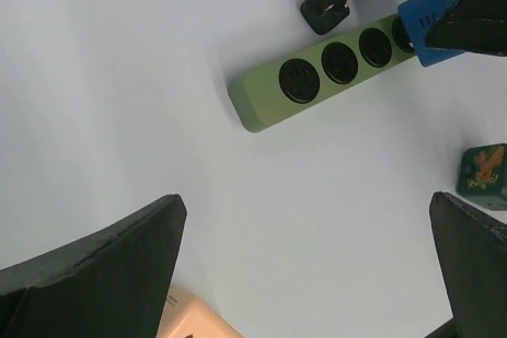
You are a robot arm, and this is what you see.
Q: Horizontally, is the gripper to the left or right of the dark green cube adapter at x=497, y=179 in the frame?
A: left
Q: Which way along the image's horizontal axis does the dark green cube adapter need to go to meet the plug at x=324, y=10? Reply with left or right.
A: left
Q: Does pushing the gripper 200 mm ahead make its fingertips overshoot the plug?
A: No.
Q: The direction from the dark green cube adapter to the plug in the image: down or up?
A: up
